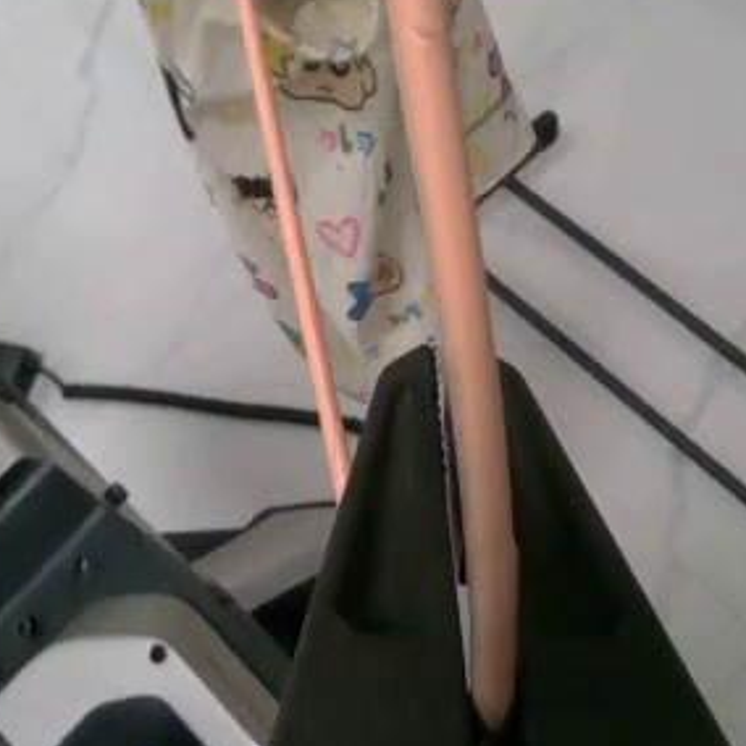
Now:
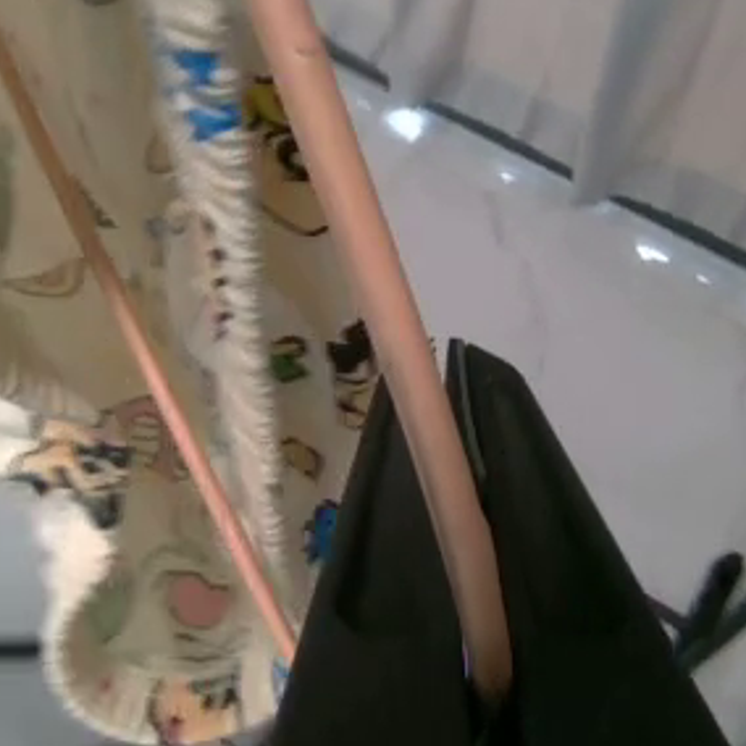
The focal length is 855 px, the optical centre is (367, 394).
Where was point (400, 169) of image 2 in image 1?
out of view
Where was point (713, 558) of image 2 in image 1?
out of view
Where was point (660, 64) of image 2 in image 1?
out of view
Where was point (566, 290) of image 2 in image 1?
out of view
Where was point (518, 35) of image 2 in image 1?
out of view
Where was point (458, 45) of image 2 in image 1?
out of view
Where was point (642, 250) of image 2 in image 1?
out of view
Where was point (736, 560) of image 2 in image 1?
out of view
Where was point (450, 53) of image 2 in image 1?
out of view
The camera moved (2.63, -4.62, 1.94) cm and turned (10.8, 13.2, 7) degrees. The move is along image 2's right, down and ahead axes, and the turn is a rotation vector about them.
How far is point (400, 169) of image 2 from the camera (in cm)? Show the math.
Match in image 1: out of view, so can't triangulate
Depth by eye ≈ 157.0 cm
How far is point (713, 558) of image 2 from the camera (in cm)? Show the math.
Match in image 1: out of view, so can't triangulate
Depth by eye ≈ 116.9 cm
